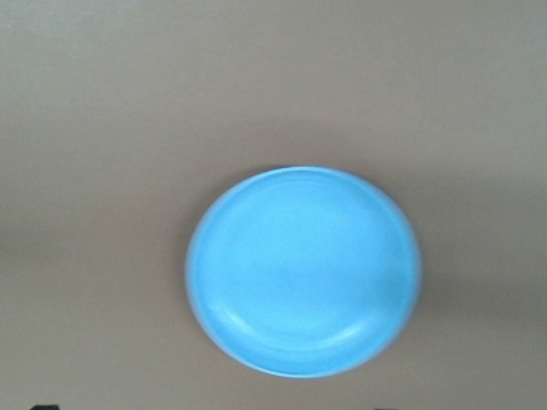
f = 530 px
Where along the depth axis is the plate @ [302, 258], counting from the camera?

47.4 centimetres.

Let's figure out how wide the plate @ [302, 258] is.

20.1 centimetres.

